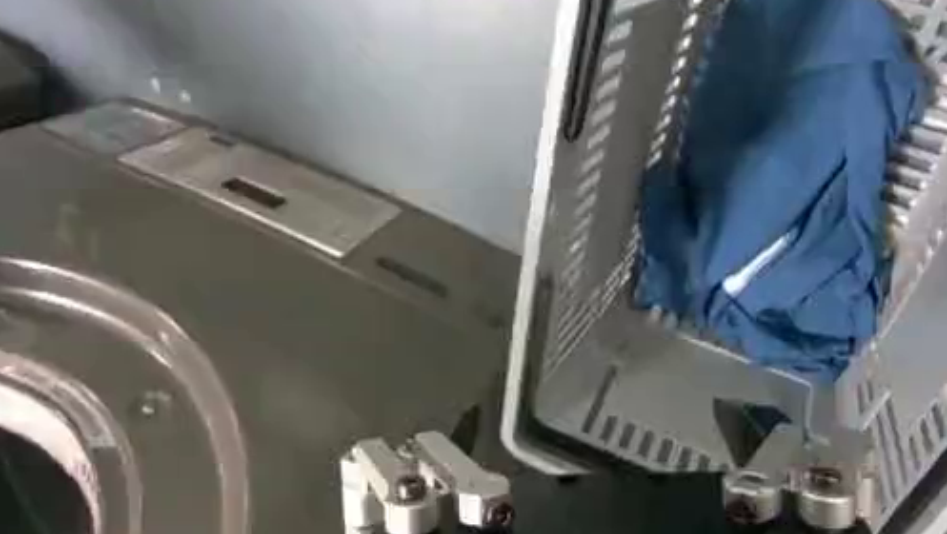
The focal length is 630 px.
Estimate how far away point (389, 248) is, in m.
0.632
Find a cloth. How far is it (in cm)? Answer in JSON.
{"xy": [784, 163], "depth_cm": 45.5}
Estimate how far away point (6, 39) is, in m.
0.752
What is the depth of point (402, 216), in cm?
67.2
